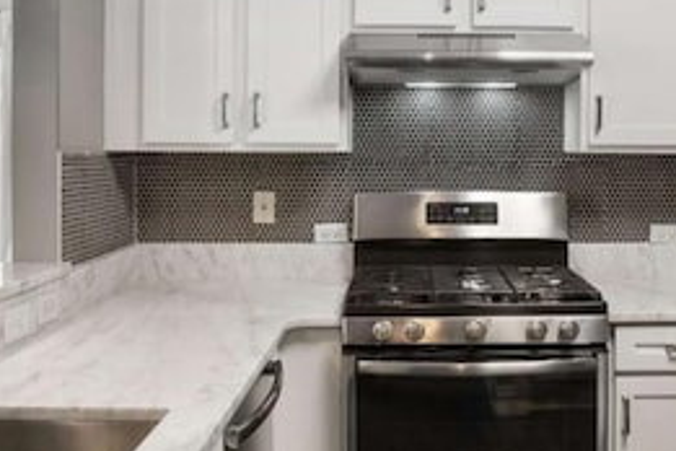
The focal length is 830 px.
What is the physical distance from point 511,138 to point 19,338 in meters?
1.80

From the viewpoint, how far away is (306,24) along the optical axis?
2822 mm

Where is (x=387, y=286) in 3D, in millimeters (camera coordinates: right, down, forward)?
(167, 194, 2751)

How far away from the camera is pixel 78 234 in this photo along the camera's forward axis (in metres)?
2.72

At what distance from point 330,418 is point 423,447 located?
11.5 inches

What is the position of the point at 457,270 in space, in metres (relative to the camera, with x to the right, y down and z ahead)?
(0.44, 0.16, 3.04)

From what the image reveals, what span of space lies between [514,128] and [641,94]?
0.50 metres

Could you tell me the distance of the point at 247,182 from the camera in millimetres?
3208

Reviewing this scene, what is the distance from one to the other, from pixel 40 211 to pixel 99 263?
343mm

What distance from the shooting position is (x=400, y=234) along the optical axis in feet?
10.2

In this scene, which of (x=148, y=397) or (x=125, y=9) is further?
(x=125, y=9)

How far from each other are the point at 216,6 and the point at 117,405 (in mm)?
1587

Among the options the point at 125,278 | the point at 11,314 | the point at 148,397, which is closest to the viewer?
the point at 148,397

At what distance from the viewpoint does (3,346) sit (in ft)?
7.08

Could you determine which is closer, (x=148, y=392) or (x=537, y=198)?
(x=148, y=392)

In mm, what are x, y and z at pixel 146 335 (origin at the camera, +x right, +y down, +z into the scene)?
(-503, 287, 2320)

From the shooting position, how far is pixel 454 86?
10.1 feet

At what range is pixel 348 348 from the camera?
2.53m

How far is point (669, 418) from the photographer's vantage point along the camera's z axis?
2.55 meters

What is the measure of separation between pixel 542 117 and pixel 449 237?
57cm

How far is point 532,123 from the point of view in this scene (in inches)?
122

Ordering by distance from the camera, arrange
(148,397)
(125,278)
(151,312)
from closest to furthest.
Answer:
(148,397) < (151,312) < (125,278)
